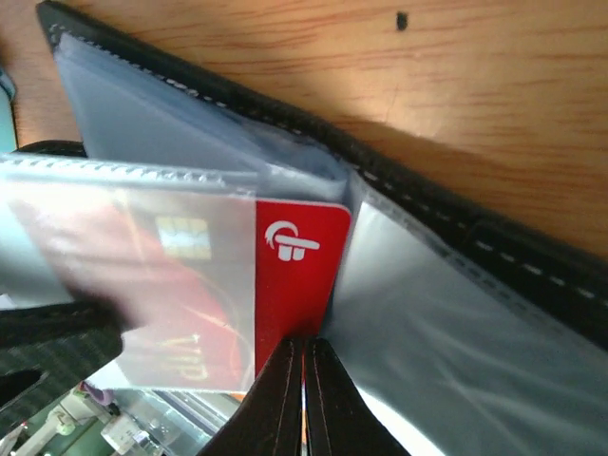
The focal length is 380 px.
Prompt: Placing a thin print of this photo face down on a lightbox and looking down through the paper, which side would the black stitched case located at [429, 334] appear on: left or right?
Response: left

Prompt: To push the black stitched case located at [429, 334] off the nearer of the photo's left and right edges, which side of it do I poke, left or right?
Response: left

